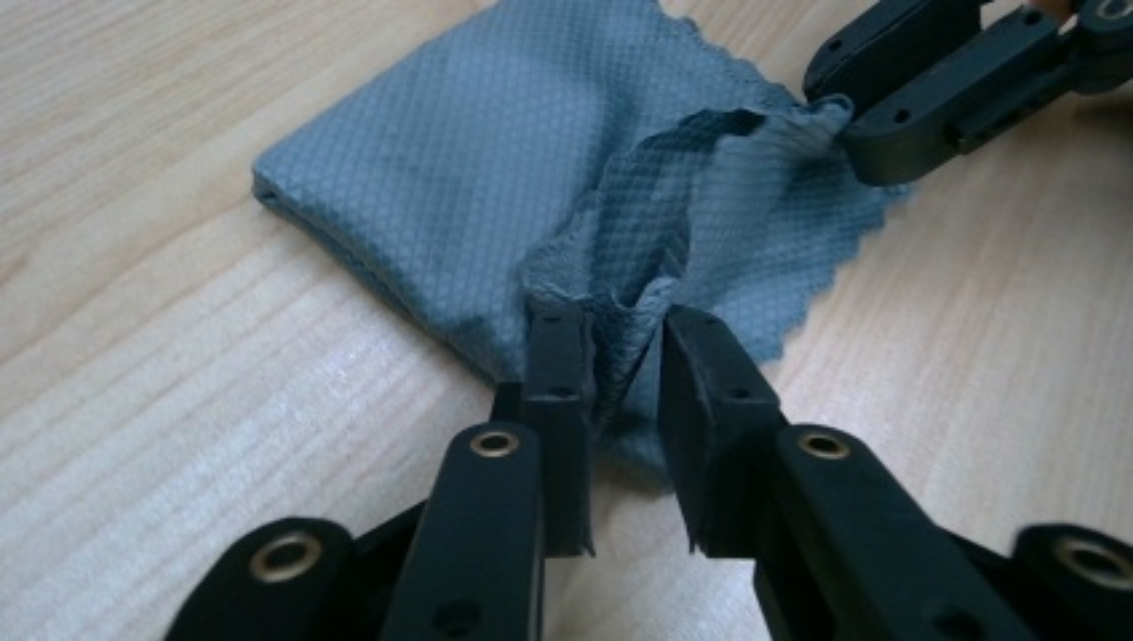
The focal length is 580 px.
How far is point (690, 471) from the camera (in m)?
0.078
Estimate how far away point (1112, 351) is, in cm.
14.8
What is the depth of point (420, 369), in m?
0.118
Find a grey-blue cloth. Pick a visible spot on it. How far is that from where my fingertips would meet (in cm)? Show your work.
Where the fingertips would meet: at (619, 354), depth ~ 11.2 cm
Grey-blue cloth: at (573, 161), depth ~ 13.2 cm
Ahead = object depth - fingertip depth = 13.2 - 11.2 = 2.0 cm
Right of the fingertips ~ -0.9 cm
Down from the fingertips ~ -4.3 cm
Distance = sqrt(ahead**2 + right**2 + down**2) = sqrt(2.0**2 + (-0.9)**2 + (-4.3)**2) = 4.8 cm
